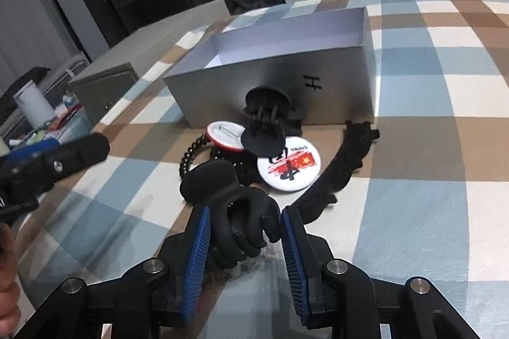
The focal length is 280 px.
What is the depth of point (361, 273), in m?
0.070
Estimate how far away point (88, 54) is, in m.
2.820
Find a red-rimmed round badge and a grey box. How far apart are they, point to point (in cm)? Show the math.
Red-rimmed round badge: at (295, 170), depth ≈ 17.7 cm
Grey box: at (318, 58), depth ≈ 17.7 cm
Gap across the image ≈ 7.6 cm
Depth gap = 17.7 - 17.7 = 0.0 cm
Straight-line distance = √(gap across the image² + depth gap²) = √(7.6² + 0.0²) = 7.6 cm
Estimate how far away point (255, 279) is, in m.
0.138
